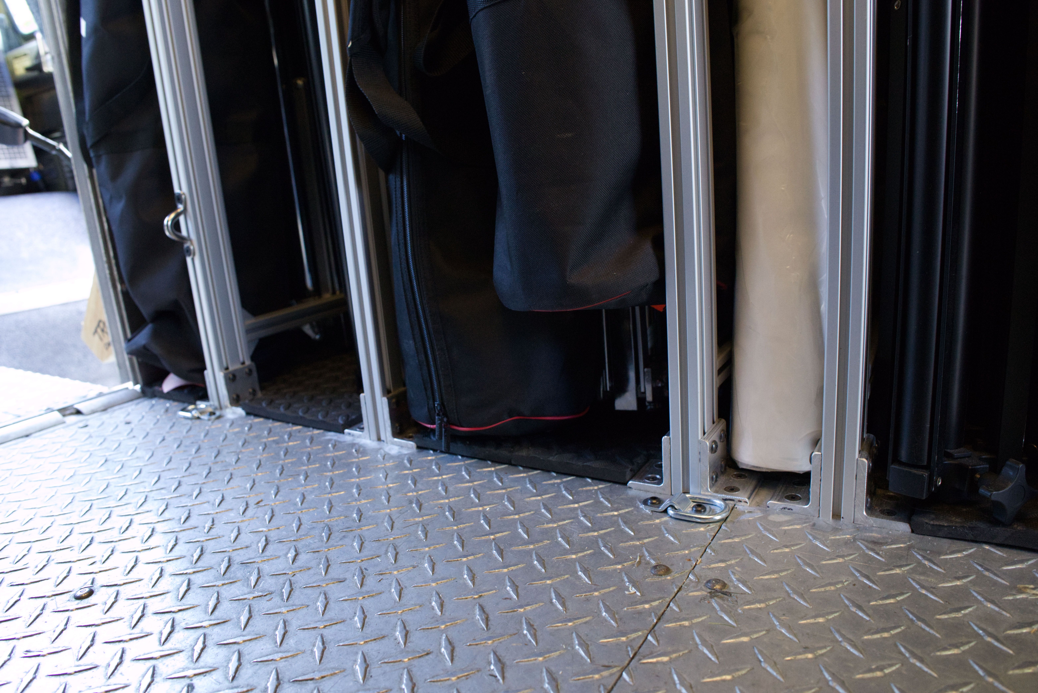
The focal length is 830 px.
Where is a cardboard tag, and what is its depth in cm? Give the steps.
Position in the image: (97, 326)
Endpoints: (93, 275), (103, 363)
Size in the image = √((103 - 93)² + (363 - 275)²) = 89 px
True size ≈ 12.9 cm
Depth = focal length · true size / size in the image = 830 · 12.9 / 89 = 120.3 cm
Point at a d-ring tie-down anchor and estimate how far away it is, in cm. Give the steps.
Position in the image: (689, 507)
Endpoints: (642, 503), (731, 510)
Size in the image = √((731 - 642)² + (510 - 503)²) = 89 px
True size ≈ 7.7 cm
Depth = focal length · true size / size in the image = 830 · 7.7 / 89 = 71.8 cm
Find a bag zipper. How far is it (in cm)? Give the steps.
Position in the image: (412, 274)
Endpoints: (403, 3), (443, 449)
Size in the image = √((443 - 403)² + (449 - 3)²) = 448 px
True size ≈ 43.4 cm
Depth = focal length · true size / size in the image = 830 · 43.4 / 448 = 80.4 cm
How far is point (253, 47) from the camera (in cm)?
109.0
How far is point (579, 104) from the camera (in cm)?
64.5
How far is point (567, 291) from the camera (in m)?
0.67
